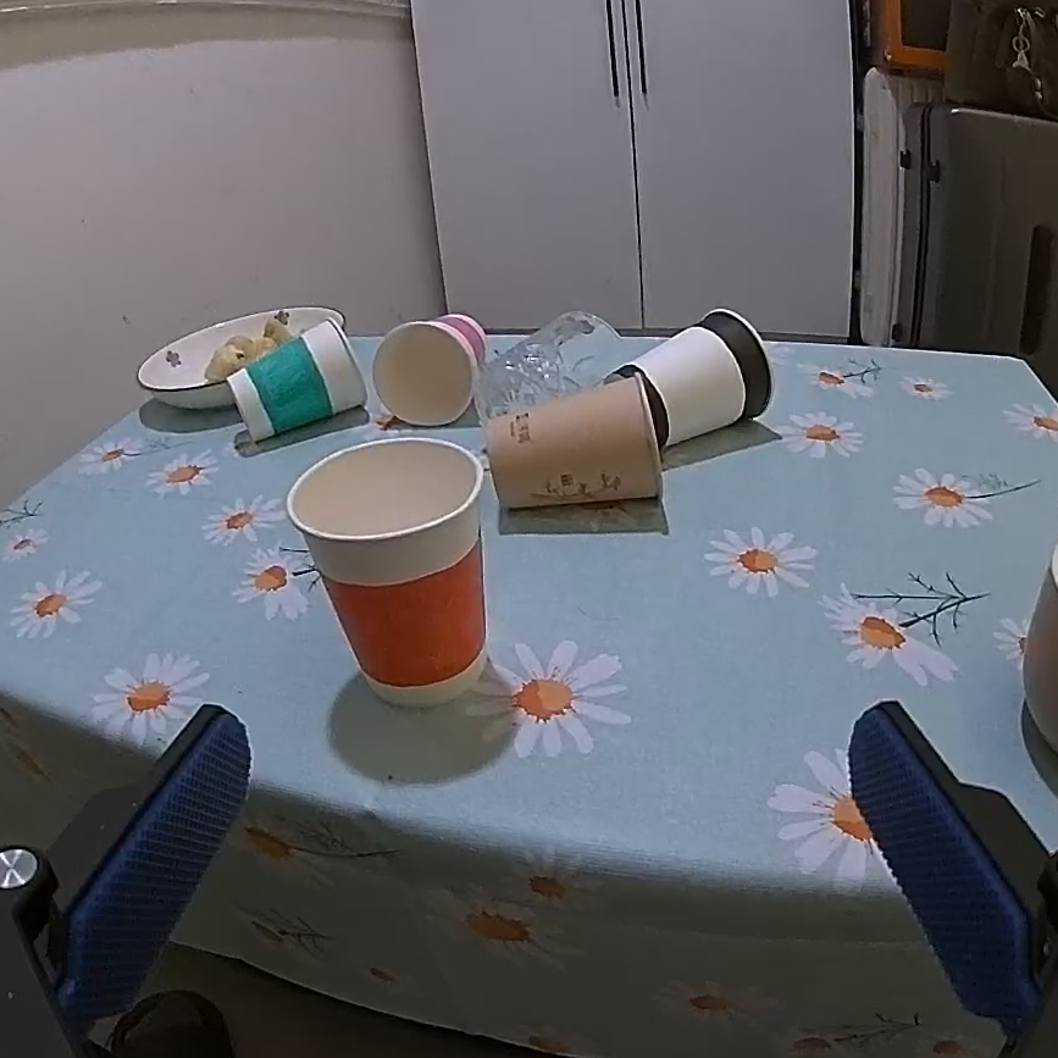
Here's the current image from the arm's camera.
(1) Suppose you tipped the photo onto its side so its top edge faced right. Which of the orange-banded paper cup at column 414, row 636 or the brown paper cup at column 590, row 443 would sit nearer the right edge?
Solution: the brown paper cup
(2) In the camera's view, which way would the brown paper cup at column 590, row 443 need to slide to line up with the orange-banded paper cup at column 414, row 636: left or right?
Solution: left
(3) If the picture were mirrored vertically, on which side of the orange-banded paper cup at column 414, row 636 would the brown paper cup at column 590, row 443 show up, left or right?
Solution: right
